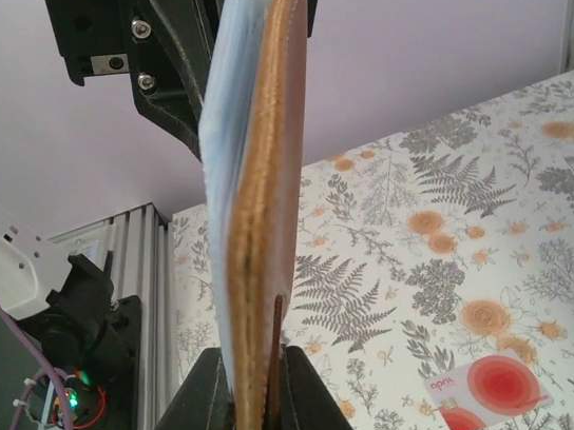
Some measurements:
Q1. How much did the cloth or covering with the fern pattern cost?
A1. Can't tell from the photo.

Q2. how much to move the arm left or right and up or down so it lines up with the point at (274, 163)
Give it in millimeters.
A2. right 2 and up 49

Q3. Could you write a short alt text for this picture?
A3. A close-up view from a gripper camera shows a blurry tan and pale blue object above a surface patterned with ferns and flowers.

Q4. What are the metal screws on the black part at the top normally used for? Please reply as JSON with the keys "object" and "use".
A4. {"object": "metal screws", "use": "fastening parts together"}

